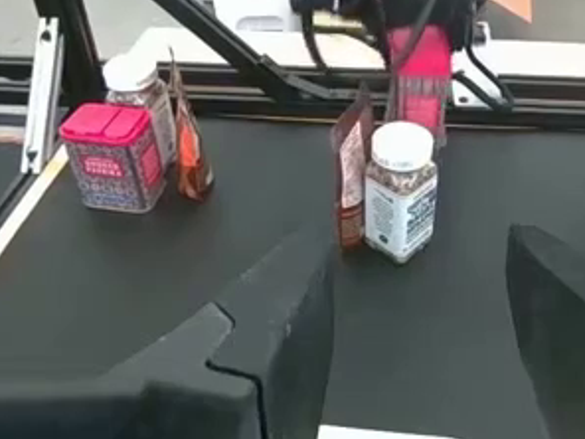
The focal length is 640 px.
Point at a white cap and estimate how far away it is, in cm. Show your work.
Pixel: (404, 143)
Edges: (372, 146), (433, 146)
Size in the image = 433 - 372 = 61 px
Real size ≈ 4.5 cm
Distance from the camera = focal length · real size / size in the image = 640 · 4.5 / 61 = 47.2 cm
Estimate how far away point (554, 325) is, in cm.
8.5
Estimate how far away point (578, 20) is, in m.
2.777
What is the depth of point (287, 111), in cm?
67.3
